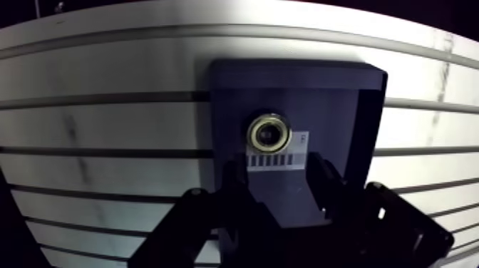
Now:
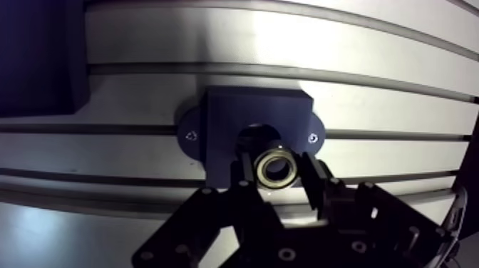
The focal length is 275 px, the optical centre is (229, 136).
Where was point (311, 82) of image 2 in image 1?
[439, 217]
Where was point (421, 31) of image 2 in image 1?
out of view
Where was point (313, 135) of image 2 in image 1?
hidden
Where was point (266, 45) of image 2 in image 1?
[427, 206]
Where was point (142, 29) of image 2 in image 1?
hidden
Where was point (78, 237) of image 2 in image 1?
out of view
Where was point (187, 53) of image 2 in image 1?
hidden
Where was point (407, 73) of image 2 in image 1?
out of view
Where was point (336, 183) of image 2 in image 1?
on the gripper
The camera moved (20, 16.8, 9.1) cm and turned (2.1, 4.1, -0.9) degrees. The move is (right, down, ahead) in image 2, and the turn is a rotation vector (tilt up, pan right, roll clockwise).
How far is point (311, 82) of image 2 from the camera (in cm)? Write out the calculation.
In image 1: (439, 217)
Lens distortion: too large to triangulate
Depth by eye ≈ 20.6 cm
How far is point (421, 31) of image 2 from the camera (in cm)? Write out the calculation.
In image 1: out of view, so can't triangulate
Depth by eye ≈ 19.1 cm
